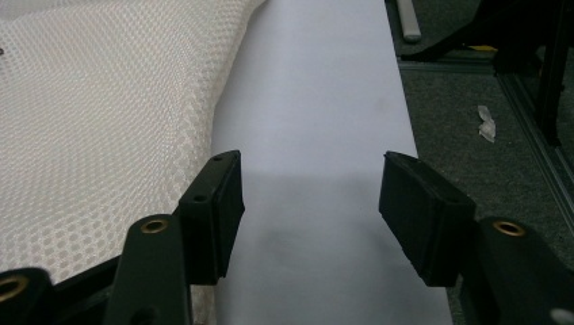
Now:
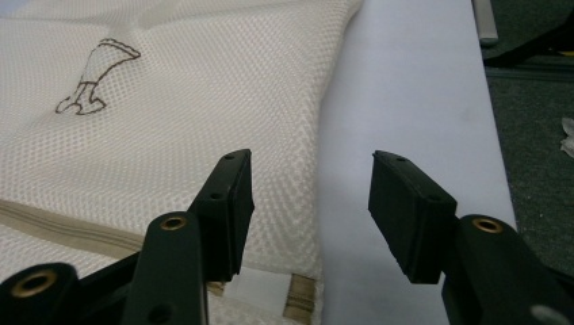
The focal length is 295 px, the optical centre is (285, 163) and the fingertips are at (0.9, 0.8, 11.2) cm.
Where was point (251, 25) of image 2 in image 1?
[138, 12]
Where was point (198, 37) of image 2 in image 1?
[76, 28]
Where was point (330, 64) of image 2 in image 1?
[227, 55]
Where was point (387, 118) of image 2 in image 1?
[299, 112]
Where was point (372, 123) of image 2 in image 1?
[283, 118]
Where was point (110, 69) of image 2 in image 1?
out of view
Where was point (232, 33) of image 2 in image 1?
[116, 22]
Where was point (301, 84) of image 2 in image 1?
[186, 79]
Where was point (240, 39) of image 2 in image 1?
[126, 30]
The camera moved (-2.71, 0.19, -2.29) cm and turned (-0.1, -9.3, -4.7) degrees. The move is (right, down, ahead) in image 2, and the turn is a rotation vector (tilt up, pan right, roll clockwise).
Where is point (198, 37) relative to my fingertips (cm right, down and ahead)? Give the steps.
Same point in image 1: (76, 28)
Lens distortion: small
Corrected for the turn = (76, 28) rotated by (0.1, 9.3, 4.7) degrees = (151, 26)
Parallax in x = 151 - 198 = -47 px
Pixels from centre = 151 - 285 = -134 px
Depth = (focal length * move right - pixels from centre * move ahead) / parallax = (295 * (-2.71) - (-134) * (-2.29)) / (-47) = (-799.45 - 306.86) / (-47) = -1106.31 / (-47) = 23.5 cm
Right of the camera ~ -7.1 cm
Down from the camera ~ -10.2 cm
Offset = (right, down, depth) - fingertips = (-7.1, -10.2, 23.5) - (0.9, 0.8, 11.2) = (-8.0, -11.0, 12.3) cm
Is that point where the fingertips would close? no
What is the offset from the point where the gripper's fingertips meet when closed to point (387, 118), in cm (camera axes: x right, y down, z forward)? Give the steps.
Same point in image 1: (299, 112)
Lens distortion: small
Corrected for the turn = (299, 112) rotated by (0.1, 9.3, 4.7) degrees = (352, 114)
Parallax in x = 352 - 387 = -35 px
Pixels from centre = 352 - 285 = 67 px
Depth = (focal length * move right - pixels from centre * move ahead) / parallax = (295 * (-2.71) - 67 * (-2.29)) / (-35) = (-799.45 - (-153.43)) / (-35) = -646.02 / (-35) = 18.5 cm
Right of the camera = (x - centre x) * depth / focal length = (387 - 285) * 18.5 / 295 = 6.4 cm
Down from the camera = (y - centre y) * depth / focal length = (118 - 163) * 18.5 / 295 = -2.8 cm
Offset = (right, down, depth) - fingertips = (6.4, -2.8, 18.5) - (0.9, 0.8, 11.2) = (5.5, -3.6, 7.3) cm
Is that point where the fingertips would close? no
